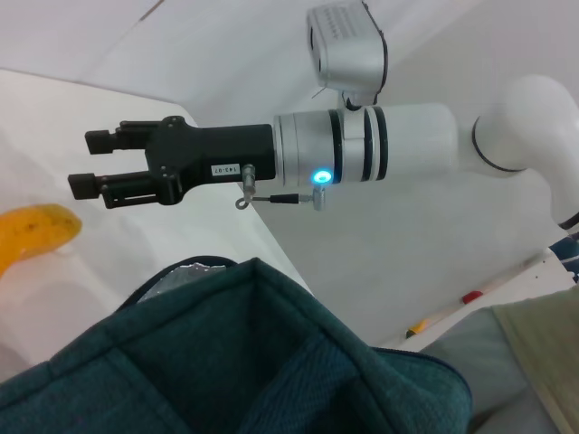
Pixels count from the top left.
Do you think the point seen at [31, 233] or the surface at [441, 217] is closer to the camera? Answer: The point seen at [31, 233], I think.
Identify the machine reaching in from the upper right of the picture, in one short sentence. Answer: It is a white robot arm with a black two-fingered gripper.
Is the surface at [51, 215] more distant from the camera than 29 in? True or false? Answer: False
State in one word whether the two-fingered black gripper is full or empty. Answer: Empty
how much deeper in the frame is the surface at [343, 230] than the surface at [193, 71]
Roughly is fine. Answer: Just about 34 in.
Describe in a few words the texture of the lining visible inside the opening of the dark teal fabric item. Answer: shiny, crinkled silver
